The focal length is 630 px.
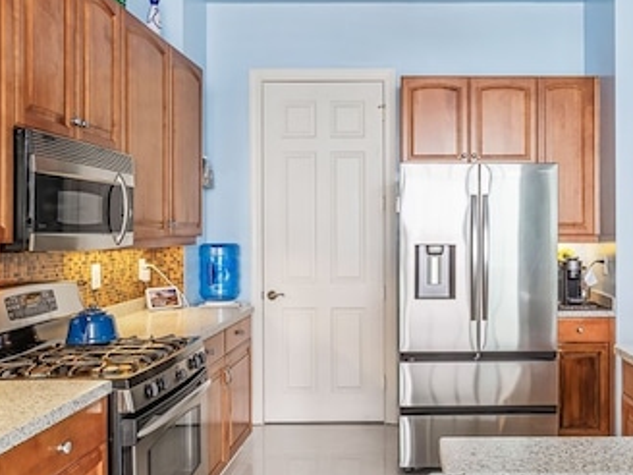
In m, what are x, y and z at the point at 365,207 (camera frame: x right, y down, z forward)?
(0.33, -0.20, 4.10)

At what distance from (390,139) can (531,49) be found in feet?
3.60

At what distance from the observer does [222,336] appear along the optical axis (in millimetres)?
3255

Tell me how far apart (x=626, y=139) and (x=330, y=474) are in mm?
2449

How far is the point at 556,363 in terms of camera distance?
3213 millimetres

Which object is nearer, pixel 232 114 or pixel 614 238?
pixel 614 238

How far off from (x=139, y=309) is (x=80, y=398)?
174 cm

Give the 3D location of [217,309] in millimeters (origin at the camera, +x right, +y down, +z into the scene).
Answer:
(-528, 396, 3598)

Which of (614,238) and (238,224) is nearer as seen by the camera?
(614,238)

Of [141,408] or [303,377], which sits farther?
[303,377]

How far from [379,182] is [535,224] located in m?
1.19

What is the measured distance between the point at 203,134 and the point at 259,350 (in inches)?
55.9

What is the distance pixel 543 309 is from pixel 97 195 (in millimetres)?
2187

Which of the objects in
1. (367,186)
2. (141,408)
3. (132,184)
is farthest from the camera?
(367,186)

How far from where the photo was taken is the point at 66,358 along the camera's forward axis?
2.30 metres

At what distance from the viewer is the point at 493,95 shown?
12.1ft

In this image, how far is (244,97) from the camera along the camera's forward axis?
4.25m

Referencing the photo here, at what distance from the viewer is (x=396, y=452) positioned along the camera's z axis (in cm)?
362

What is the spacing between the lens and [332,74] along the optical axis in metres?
4.11

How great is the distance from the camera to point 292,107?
418 centimetres

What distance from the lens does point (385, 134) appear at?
4.07m

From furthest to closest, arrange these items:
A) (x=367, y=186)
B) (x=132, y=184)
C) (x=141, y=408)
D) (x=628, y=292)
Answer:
(x=367, y=186) → (x=628, y=292) → (x=132, y=184) → (x=141, y=408)

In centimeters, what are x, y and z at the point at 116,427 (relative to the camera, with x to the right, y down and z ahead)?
(-59, 57, 203)
